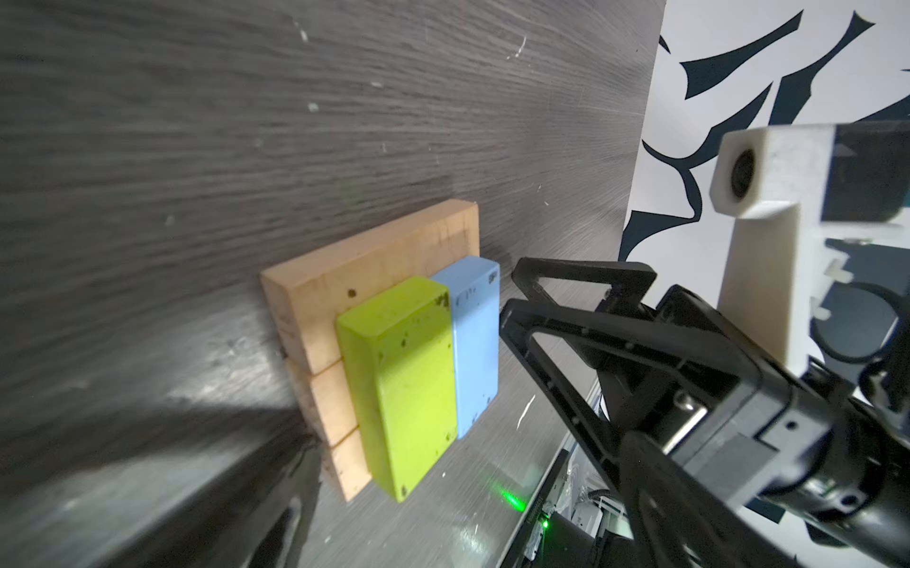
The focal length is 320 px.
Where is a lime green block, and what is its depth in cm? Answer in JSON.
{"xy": [398, 384], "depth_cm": 8.6}
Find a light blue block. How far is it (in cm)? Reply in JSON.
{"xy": [475, 339], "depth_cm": 11.3}
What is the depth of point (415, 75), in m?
0.10
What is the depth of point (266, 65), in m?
0.07
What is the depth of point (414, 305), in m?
0.09
